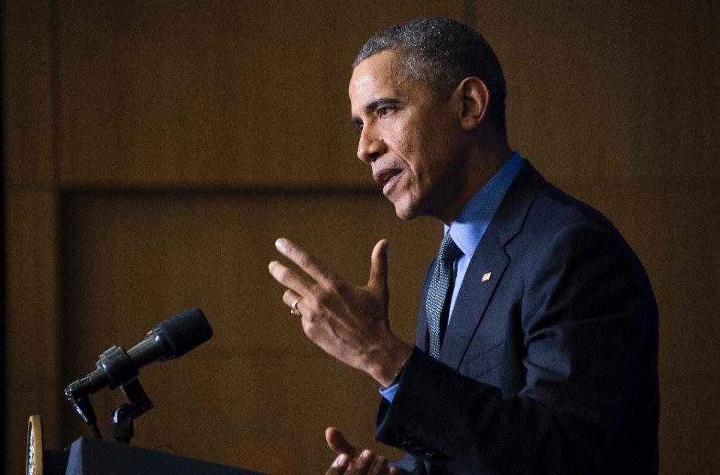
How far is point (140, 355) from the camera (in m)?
5.79
